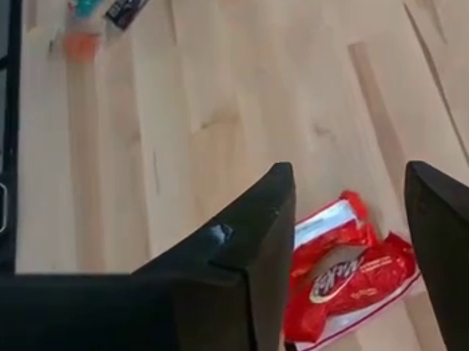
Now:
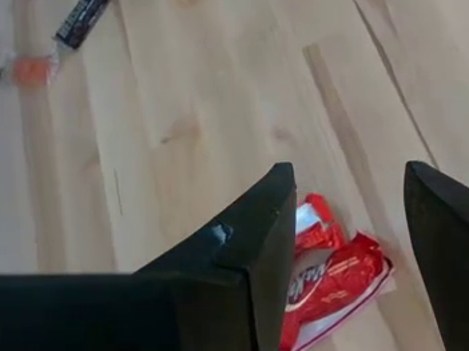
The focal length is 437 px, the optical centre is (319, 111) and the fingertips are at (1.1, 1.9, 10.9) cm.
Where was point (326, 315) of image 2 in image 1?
[354, 311]
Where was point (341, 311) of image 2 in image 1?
[368, 308]
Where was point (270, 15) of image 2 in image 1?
[317, 10]
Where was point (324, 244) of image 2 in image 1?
[356, 242]
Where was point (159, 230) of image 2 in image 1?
[194, 210]
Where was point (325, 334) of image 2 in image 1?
[350, 329]
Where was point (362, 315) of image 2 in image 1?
[389, 314]
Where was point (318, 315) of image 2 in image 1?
[346, 310]
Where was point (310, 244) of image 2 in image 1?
[343, 240]
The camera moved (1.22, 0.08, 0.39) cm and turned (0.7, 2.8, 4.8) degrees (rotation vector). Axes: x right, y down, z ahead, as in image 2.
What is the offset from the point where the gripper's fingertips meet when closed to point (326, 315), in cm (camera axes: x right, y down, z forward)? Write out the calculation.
In image 1: (354, 311)
Lens distortion: small
Corrected for the turn = (354, 311) rotated by (-0.7, -2.8, -4.8) degrees = (350, 314)
Shift in x = 350 - 326 = 24 px
Pixels from centre = 350 - 319 = 31 px
Depth = (focal length × move right - pixels from centre × move ahead) / shift = (437 × 1.22 - 31 × 0.39) / 24 = (533.14 - 12.09) / 24 = 521.05 / 24 = 21.7 cm
Right of the camera = (x - centre x) × depth / focal length = (326 - 319) × 21.7 / 437 = 0.3 cm
Down from the camera = (y - centre y) × depth / focal length = (315 - 111) × 21.7 / 437 = 10.1 cm
Offset = (right, down, depth) - fingertips = (0.3, 10.1, 21.7) - (1.1, 1.9, 10.9) = (-0.8, 8.2, 10.8) cm
Between the fingers? no
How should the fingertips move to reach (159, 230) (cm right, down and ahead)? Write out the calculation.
In image 1: (194, 210)
Lens distortion: small
Corrected for the turn = (194, 210) rotated by (-0.7, -2.8, -4.8) degrees = (179, 228)
Shift in x = 179 - 159 = 20 px
Pixels from centre = 179 - 319 = -140 px
Depth = (focal length × move right - pixels from centre × move ahead) / shift = (437 × 1.22 - (-140) × 0.39) / 20 = (533.14 - (-54.6)) / 20 = 587.74 / 20 = 29.4 cm
Right of the camera = (x - centre x) × depth / focal length = (159 - 319) × 29.4 / 437 = -10.8 cm
Down from the camera = (y - centre y) × depth / focal length = (230 - 111) × 29.4 / 437 = 8.0 cm
Offset = (right, down, depth) - fingertips = (-10.8, 8.0, 29.4) - (1.1, 1.9, 10.9) = (-11.9, 6.1, 18.5) cm
Between the fingers? no
